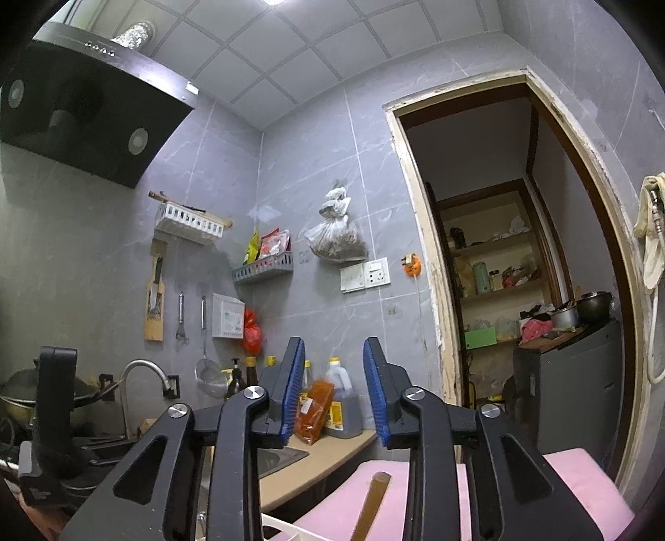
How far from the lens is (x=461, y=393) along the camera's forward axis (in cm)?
64.1

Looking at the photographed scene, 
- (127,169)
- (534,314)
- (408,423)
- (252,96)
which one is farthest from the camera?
(534,314)

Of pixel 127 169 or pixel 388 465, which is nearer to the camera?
pixel 388 465

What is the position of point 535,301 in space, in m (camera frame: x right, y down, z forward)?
(1.565, 0.177, 1.472)

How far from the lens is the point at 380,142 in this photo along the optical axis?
0.90 meters

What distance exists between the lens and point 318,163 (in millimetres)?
1051

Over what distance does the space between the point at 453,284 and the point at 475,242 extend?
0.62 meters

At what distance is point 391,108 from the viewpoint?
0.90m

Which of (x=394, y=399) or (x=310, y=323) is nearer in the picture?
(x=394, y=399)

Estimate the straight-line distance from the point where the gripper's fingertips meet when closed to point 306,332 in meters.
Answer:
0.80

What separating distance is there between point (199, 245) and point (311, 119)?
85.2cm

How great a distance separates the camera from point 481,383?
5.094ft

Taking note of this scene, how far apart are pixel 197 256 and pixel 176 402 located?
1.800ft

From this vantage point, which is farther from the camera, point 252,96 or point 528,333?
point 528,333

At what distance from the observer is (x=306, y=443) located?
623 millimetres

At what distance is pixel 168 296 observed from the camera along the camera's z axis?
0.76 m

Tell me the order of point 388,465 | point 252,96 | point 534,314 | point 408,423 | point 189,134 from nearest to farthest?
point 408,423 → point 388,465 → point 189,134 → point 252,96 → point 534,314

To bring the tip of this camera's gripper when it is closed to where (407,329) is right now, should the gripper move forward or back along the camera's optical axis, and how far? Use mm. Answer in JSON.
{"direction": "forward", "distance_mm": 593}

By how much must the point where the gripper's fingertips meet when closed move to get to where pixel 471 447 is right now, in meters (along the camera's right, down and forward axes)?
(0.046, 0.020, -0.067)

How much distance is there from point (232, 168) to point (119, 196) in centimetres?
62.5

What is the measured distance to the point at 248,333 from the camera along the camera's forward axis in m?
0.95

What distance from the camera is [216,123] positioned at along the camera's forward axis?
1.07 meters

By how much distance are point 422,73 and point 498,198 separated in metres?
1.33

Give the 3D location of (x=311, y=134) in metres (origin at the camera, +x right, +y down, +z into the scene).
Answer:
(-0.089, -0.710, 1.125)

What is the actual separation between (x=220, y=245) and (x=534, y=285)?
2101 millimetres

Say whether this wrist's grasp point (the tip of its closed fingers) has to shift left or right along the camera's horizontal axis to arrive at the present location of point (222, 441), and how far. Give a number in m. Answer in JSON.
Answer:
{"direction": "left", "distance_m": 0.031}

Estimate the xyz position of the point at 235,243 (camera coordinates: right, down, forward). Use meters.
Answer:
(-0.420, -0.156, 1.081)
